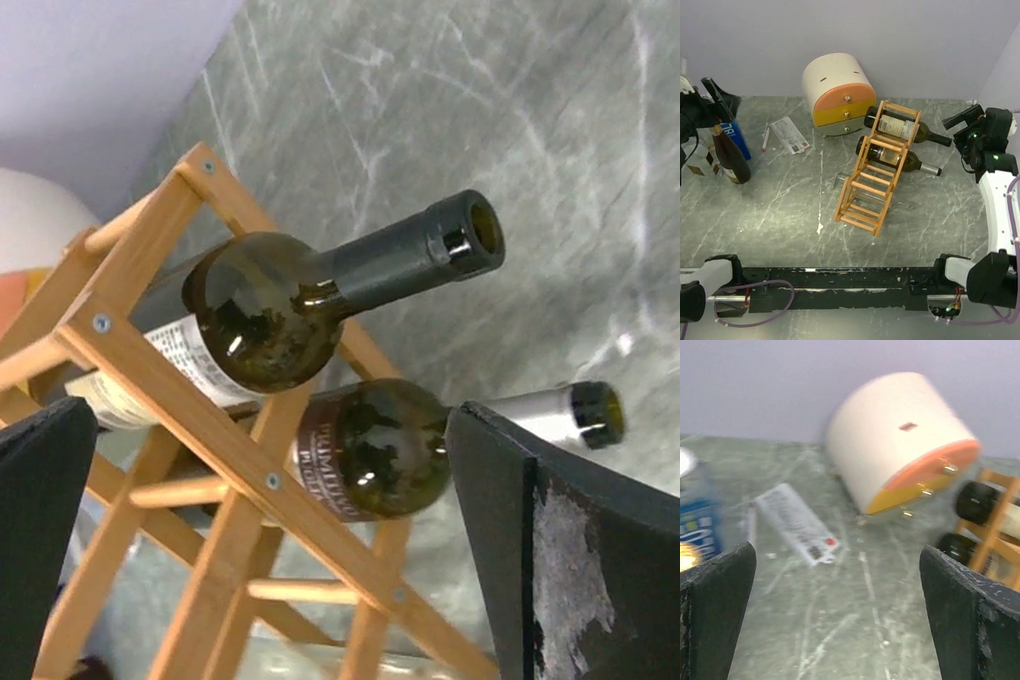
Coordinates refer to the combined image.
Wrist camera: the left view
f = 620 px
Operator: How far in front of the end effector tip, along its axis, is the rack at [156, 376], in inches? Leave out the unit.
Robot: 2.5
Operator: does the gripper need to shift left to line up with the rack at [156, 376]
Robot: yes
